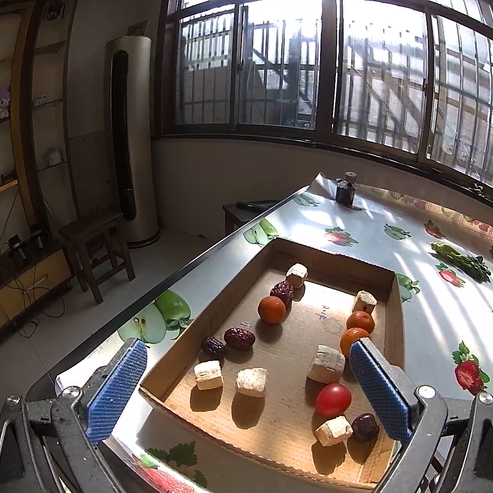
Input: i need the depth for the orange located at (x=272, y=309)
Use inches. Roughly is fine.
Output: 10 in
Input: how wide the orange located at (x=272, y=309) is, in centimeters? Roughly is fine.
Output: 3 cm
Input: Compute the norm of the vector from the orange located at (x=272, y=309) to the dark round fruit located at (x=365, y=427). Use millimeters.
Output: 158 mm
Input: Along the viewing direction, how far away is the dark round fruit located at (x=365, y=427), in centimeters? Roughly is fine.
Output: 16 cm
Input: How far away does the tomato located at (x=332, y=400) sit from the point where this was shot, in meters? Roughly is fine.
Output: 0.17 m
